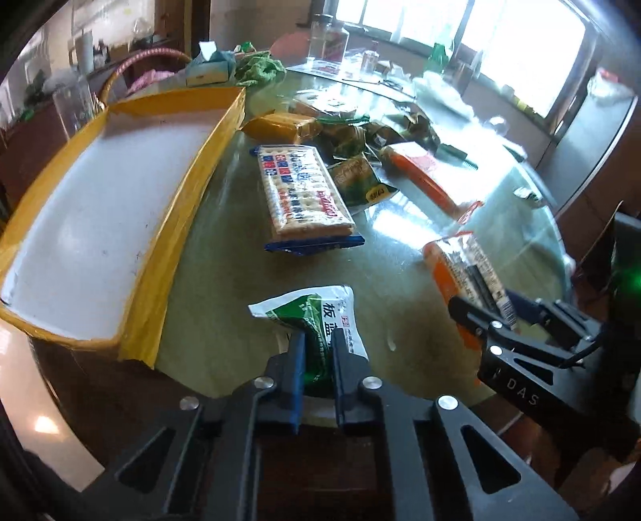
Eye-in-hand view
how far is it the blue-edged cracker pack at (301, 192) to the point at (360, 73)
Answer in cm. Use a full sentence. Between the blue-edged cracker pack at (301, 192) and the point at (360, 73), the distance is 60 centimetres.
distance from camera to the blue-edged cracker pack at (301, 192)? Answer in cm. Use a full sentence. Looking through the camera, the blue-edged cracker pack at (301, 192) is about 17 centimetres away.
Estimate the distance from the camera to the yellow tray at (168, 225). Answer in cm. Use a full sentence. The depth of the yellow tray at (168, 225) is 12 centimetres.
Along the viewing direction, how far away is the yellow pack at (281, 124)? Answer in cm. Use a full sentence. In this image, the depth of the yellow pack at (281, 124) is roughly 21 centimetres.
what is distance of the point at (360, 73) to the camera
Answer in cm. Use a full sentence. The point at (360, 73) lies at roughly 51 centimetres from the camera.
